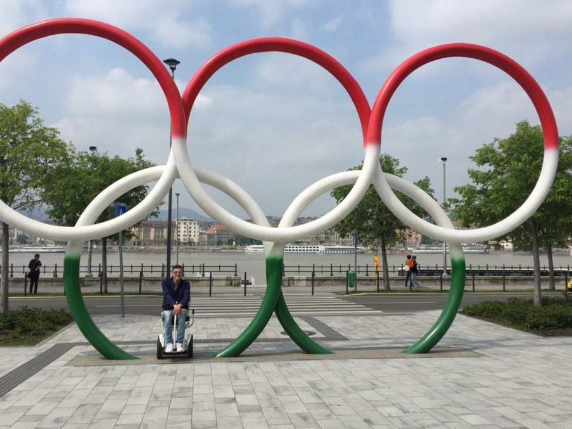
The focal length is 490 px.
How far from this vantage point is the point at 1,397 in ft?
20.9

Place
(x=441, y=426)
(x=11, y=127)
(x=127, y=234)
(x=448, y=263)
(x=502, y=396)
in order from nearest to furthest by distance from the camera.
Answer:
(x=441, y=426)
(x=502, y=396)
(x=11, y=127)
(x=127, y=234)
(x=448, y=263)

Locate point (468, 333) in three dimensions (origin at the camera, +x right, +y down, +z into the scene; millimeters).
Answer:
(4299, 2809, 11747)

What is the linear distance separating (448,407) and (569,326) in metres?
7.44

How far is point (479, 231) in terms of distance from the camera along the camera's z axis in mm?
9127

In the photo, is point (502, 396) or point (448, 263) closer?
point (502, 396)

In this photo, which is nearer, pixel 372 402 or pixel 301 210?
pixel 372 402

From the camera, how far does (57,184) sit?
14077mm

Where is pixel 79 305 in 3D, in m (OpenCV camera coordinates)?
(-3.48, 1.53, 8.26)

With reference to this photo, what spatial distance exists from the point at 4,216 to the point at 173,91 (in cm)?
330

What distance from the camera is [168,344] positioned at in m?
8.40

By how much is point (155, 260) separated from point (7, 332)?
59.8m

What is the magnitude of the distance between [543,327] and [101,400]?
10.0 m

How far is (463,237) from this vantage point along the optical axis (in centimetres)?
894

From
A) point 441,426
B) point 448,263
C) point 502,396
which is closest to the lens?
point 441,426

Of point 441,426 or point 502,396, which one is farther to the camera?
point 502,396

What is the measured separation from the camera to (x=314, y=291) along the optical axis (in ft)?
74.7

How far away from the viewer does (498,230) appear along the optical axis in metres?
8.92

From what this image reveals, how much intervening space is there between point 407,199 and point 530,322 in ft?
36.4

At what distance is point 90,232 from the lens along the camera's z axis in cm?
793

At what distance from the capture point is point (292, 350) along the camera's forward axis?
9539 millimetres

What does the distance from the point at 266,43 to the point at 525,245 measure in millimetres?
11444

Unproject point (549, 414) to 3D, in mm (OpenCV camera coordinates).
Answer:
(3142, 2389, 5962)
